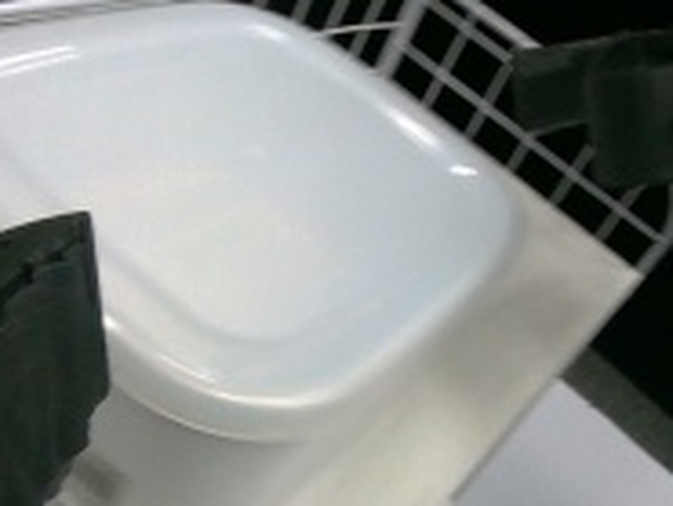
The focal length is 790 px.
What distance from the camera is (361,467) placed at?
21.0cm

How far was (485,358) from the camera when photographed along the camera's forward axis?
25.9cm

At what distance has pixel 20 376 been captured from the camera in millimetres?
76

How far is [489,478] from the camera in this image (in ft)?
1.584

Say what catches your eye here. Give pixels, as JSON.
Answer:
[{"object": "container", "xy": [194, 205]}]

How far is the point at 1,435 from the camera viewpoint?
0.243 feet

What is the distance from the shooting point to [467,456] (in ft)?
0.740

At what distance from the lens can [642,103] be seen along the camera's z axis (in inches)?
5.85

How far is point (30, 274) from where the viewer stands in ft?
0.260
